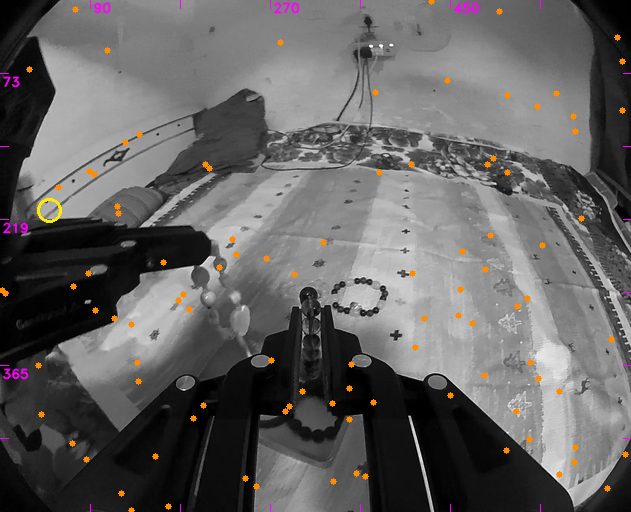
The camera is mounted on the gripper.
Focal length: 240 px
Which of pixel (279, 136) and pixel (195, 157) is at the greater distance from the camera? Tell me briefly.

Pixel (279, 136) is farther.

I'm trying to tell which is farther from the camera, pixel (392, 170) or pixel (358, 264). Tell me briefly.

Pixel (392, 170) is farther.

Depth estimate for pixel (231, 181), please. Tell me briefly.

Its depth is about 76.2cm.

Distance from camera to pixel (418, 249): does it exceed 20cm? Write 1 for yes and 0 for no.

1

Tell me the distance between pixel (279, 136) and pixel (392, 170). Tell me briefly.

~58.3cm

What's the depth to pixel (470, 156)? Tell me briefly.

72.6cm.

